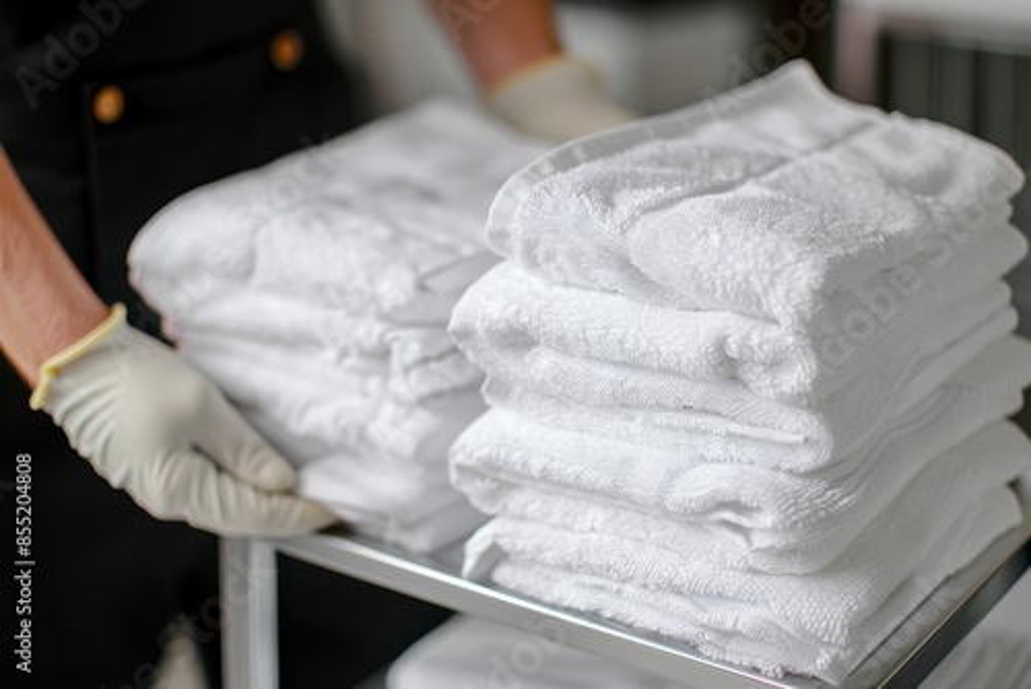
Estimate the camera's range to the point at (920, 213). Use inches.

56.7 inches

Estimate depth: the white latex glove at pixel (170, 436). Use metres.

1.542 metres

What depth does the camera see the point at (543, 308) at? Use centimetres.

142.8 centimetres

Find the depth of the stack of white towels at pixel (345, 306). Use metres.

1.563 metres

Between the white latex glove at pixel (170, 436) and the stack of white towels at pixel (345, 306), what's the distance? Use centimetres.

13.7 centimetres

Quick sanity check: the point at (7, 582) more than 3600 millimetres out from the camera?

No

